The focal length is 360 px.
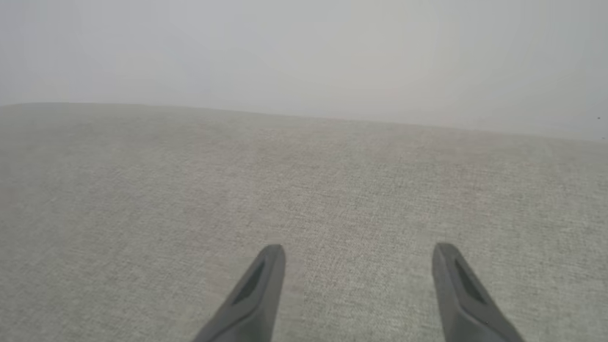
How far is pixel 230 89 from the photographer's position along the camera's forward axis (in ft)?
1.842

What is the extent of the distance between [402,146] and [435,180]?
4.8cm

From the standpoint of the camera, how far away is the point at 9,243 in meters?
0.223

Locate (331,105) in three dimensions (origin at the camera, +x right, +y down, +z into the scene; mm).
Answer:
(39, -91, 510)

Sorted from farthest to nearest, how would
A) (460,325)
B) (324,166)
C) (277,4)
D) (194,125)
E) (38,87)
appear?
(38,87) → (277,4) → (194,125) → (324,166) → (460,325)

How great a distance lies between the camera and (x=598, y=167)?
0.202 metres

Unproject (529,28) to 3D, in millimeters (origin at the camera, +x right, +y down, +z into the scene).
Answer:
(244, -157, 374)

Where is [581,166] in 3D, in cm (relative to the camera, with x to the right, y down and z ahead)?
(17.1, -0.3, 20.4)

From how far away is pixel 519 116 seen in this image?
1.378 ft

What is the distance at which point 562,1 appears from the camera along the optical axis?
0.350m

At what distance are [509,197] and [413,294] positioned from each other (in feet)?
0.289

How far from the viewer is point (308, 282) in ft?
0.533

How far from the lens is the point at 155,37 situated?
564 millimetres

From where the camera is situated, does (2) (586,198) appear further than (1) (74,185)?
No

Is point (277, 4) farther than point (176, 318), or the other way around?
point (277, 4)

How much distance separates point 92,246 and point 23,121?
0.987 feet

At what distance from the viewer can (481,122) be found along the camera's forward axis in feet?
1.439

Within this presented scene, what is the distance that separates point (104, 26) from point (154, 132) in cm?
35.6

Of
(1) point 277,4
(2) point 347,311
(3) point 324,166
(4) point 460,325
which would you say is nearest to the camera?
(4) point 460,325

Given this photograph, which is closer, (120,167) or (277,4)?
(120,167)

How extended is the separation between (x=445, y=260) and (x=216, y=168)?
0.635ft

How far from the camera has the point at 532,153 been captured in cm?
22.4
